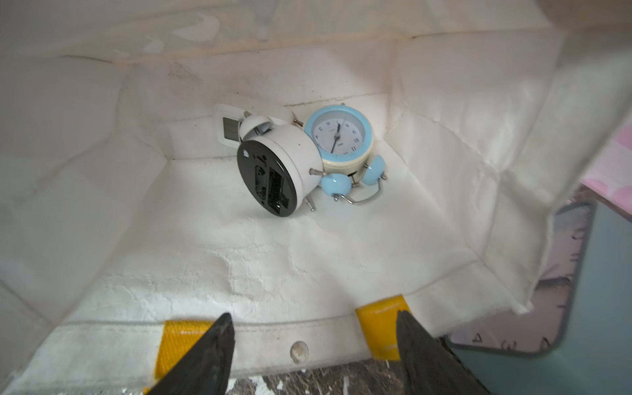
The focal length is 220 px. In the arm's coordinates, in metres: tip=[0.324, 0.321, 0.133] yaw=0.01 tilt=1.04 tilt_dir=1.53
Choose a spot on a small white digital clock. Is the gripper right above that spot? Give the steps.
Small white digital clock: at (227, 129)
Spot straight below the gripper: (305, 337)
Offset right in the image ~ -0.089 m
Offset up in the image ~ 0.178 m
Image right, in the arm's axes = (cos(yaw), sin(yaw)) = (cos(0.01), sin(0.01)) = (1.000, 0.010)
Image up, in the arm's axes = (-sin(yaw), cos(yaw)) = (-0.010, 1.000)
Move = offset right * image right + offset up * image up = -0.089 * (1.000, 0.010) + 0.178 * (-0.010, 1.000) = (-0.091, 0.177) m
Goal = tip + move = (0.324, 0.321) + (-0.091, 0.177) = (0.233, 0.498) m
Distance to move = sqrt((-0.091)**2 + 0.177**2) = 0.199 m
Lined up (within 0.02 m)? 0.199 >= 0.02, so no
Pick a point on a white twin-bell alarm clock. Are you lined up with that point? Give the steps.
White twin-bell alarm clock: at (283, 160)
Spot straight below the gripper: (305, 337)
Offset right in the image ~ -0.024 m
Offset up in the image ~ 0.122 m
Image right, in the arm's axes = (cos(yaw), sin(yaw)) = (cos(0.01), sin(0.01)) = (1.000, 0.010)
Image up, in the arm's axes = (-sin(yaw), cos(yaw)) = (-0.010, 1.000)
Move = offset right * image right + offset up * image up = -0.024 * (1.000, 0.010) + 0.122 * (-0.010, 1.000) = (-0.025, 0.122) m
Goal = tip + move = (0.324, 0.321) + (-0.025, 0.122) = (0.299, 0.443) m
Distance to move = sqrt((-0.025)**2 + 0.122**2) = 0.125 m
Lined up (within 0.02 m)? 0.125 >= 0.02, so no
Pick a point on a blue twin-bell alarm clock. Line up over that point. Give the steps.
Blue twin-bell alarm clock: at (338, 137)
Spot straight below the gripper: (305, 337)
Offset right in the image ~ 0.031 m
Offset up in the image ~ 0.179 m
Image right, in the arm's axes = (cos(yaw), sin(yaw)) = (cos(0.01), sin(0.01)) = (1.000, 0.010)
Image up, in the arm's axes = (-sin(yaw), cos(yaw)) = (-0.010, 1.000)
Move = offset right * image right + offset up * image up = 0.031 * (1.000, 0.010) + 0.179 * (-0.010, 1.000) = (0.029, 0.179) m
Goal = tip + move = (0.324, 0.321) + (0.029, 0.179) = (0.353, 0.500) m
Distance to move = sqrt(0.029**2 + 0.179**2) = 0.181 m
Lined up before the move (within 0.02 m)? 0.181 >= 0.02, so no
